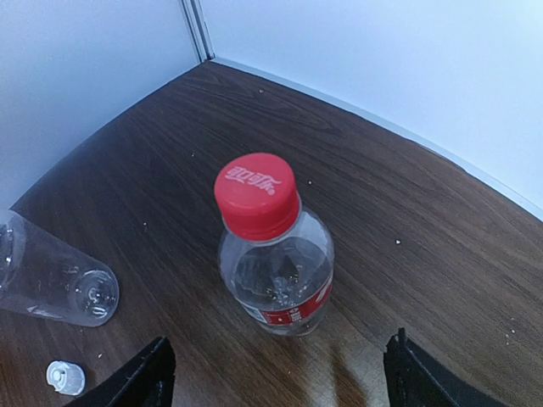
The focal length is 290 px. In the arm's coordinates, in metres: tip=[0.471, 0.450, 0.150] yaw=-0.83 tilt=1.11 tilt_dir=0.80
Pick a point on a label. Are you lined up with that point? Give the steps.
Label: pixel (285, 317)
Going straight down, the gripper lands at: (302, 380)
Gap right in the image: about -0.003 m
Gap up in the image: about 0.028 m
Image right, in the arm's axes = (cos(yaw), sin(yaw)) = (cos(-0.83), sin(-0.83)) = (0.675, -0.738)
Image up, in the arm's axes = (-sin(yaw), cos(yaw)) = (0.738, 0.675)
Move = gap right * image right + gap up * image up = -0.003 * (0.675, -0.738) + 0.028 * (0.738, 0.675) = (0.019, 0.021) m
Target = tip + move = (0.471, 0.450) + (0.019, 0.021) = (0.490, 0.471) m
Length of the move = sqrt(0.019^2 + 0.021^2) = 0.028 m
Lined up (within 0.02 m)? 0.028 >= 0.02, so no
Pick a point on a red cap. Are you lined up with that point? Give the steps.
Red cap: pixel (257, 198)
Going straight down, the gripper lands at: (302, 380)
Gap right in the image: about -0.002 m
Gap up in the image: about 0.045 m
Image right, in the arm's axes = (cos(yaw), sin(yaw)) = (cos(-0.83), sin(-0.83)) = (0.675, -0.738)
Image up, in the arm's axes = (-sin(yaw), cos(yaw)) = (0.738, 0.675)
Move = gap right * image right + gap up * image up = -0.002 * (0.675, -0.738) + 0.045 * (0.738, 0.675) = (0.032, 0.032) m
Target = tip + move = (0.471, 0.450) + (0.032, 0.032) = (0.503, 0.482) m
Length of the move = sqrt(0.032^2 + 0.032^2) = 0.045 m
Lined up (within 0.02 m)? 0.045 >= 0.02, so no
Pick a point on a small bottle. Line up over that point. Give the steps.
Small bottle: pixel (276, 250)
Going straight down, the gripper lands at: (302, 380)
Gap right in the image: about 0.000 m
Gap up in the image: about 0.043 m
Image right, in the arm's axes = (cos(yaw), sin(yaw)) = (cos(-0.83), sin(-0.83)) = (0.675, -0.738)
Image up, in the arm's axes = (-sin(yaw), cos(yaw)) = (0.738, 0.675)
Move = gap right * image right + gap up * image up = 0.000 * (0.675, -0.738) + 0.043 * (0.738, 0.675) = (0.032, 0.029) m
Target = tip + move = (0.471, 0.450) + (0.032, 0.029) = (0.503, 0.479) m
Length of the move = sqrt(0.032^2 + 0.029^2) = 0.043 m
Lined up before moving (within 0.02 m)? 0.043 >= 0.02, so no
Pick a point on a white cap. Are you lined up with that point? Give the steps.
White cap: pixel (64, 376)
Going straight down, the gripper lands at: (302, 380)
Gap right in the image: about -0.212 m
Gap up in the image: about -0.024 m
Image right, in the arm's axes = (cos(yaw), sin(yaw)) = (cos(-0.83), sin(-0.83)) = (0.675, -0.738)
Image up, in the arm's axes = (-sin(yaw), cos(yaw)) = (0.738, 0.675)
Move = gap right * image right + gap up * image up = -0.212 * (0.675, -0.738) + (-0.024) * (0.738, 0.675) = (-0.161, 0.140) m
Target = tip + move = (0.471, 0.450) + (-0.161, 0.140) = (0.310, 0.590) m
Length of the move = sqrt((-0.161)^2 + 0.140^2) = 0.213 m
Lined up (within 0.02 m)? 0.213 >= 0.02, so no
